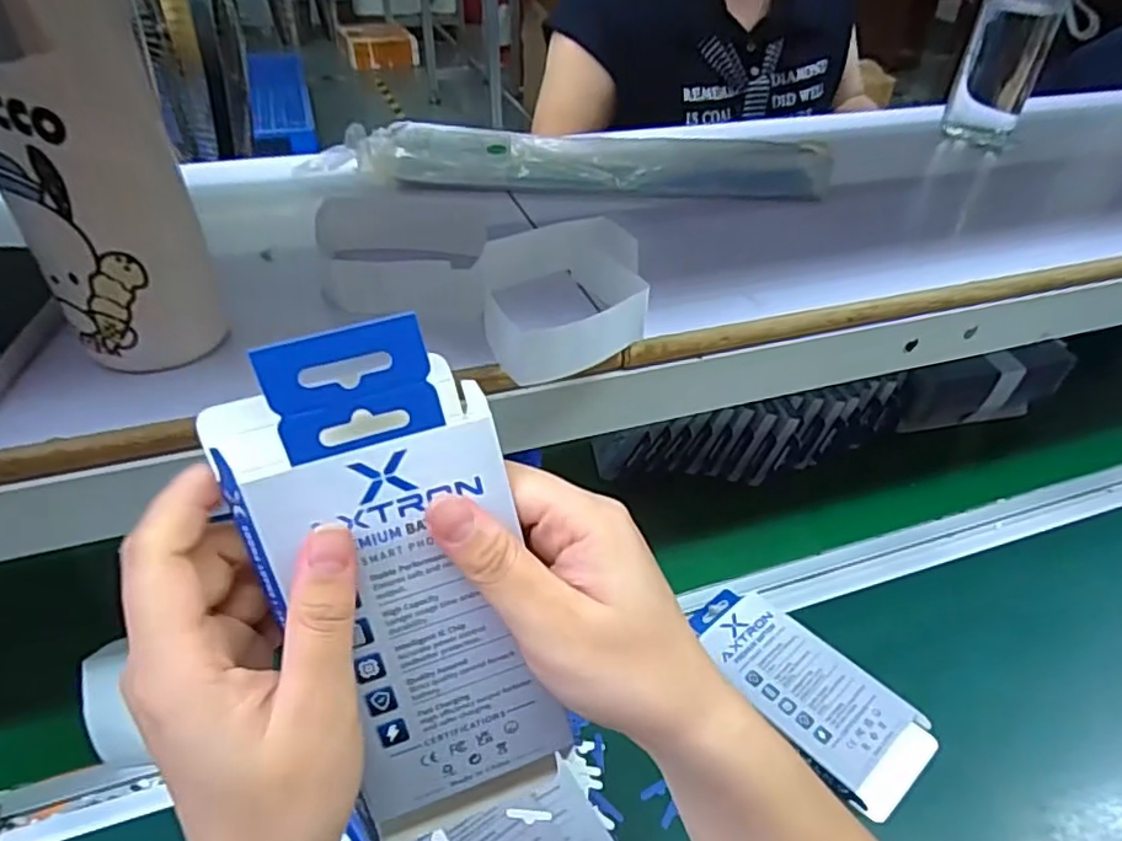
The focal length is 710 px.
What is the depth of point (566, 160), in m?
0.51
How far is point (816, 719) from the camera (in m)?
0.48
